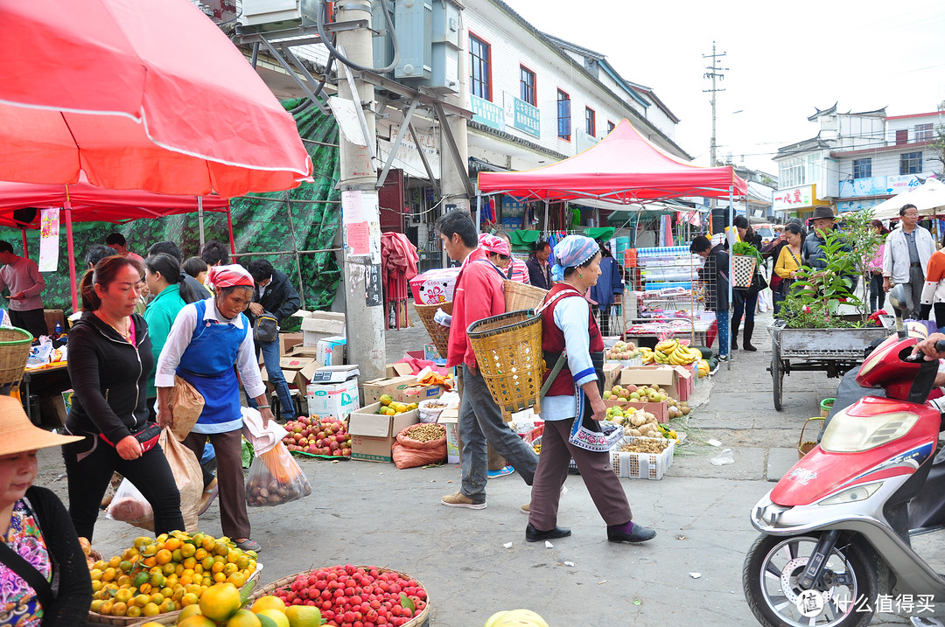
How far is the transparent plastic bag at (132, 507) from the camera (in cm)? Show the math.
Edges: (106, 511), (153, 524)
True span ≈ 28.9 cm
Span in the image = √((153 − 106)² + (524 − 511)²) = 49 px
Focal length ≈ 730 px
Distance = focal length × true span ÷ span in the image = 730 × 28.9 ÷ 49 = 430.6 cm
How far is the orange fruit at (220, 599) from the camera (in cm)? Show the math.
Edges: (199, 603), (241, 603)
True span ≈ 15.8 cm
Span in the image = 241 − 199 = 42 px
Distance = focal length × true span ÷ span in the image = 730 × 15.8 ÷ 42 = 274.6 cm
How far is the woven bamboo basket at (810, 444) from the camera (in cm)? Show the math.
Edges: (814, 417), (799, 460)
True span ≈ 34.5 cm
Span in the image = √((814 − 799)² + (460 − 417)²) = 46 px
Distance = focal length × true span ÷ span in the image = 730 × 34.5 ÷ 46 = 547.5 cm
